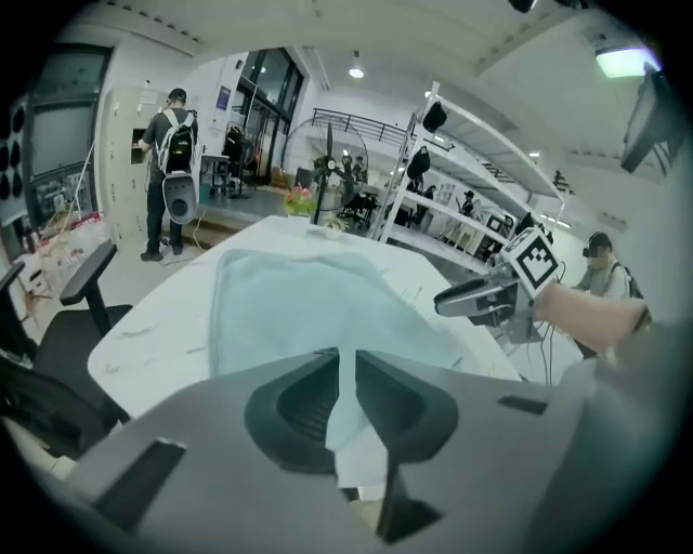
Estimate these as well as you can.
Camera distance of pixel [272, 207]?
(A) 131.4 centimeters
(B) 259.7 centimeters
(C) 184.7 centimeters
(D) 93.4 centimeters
(B) 259.7 centimeters
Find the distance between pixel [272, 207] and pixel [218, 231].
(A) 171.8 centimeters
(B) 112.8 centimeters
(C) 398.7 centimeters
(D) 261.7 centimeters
(B) 112.8 centimeters
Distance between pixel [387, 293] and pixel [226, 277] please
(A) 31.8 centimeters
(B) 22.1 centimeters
(A) 31.8 centimeters
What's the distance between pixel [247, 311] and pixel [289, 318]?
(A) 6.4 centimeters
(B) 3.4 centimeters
(A) 6.4 centimeters
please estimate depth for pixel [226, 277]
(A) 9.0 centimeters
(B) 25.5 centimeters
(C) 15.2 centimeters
(B) 25.5 centimeters
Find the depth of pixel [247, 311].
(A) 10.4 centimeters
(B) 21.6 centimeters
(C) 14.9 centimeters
(B) 21.6 centimeters
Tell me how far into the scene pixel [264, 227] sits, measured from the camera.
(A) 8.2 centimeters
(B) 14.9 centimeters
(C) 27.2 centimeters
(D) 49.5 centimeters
(D) 49.5 centimeters
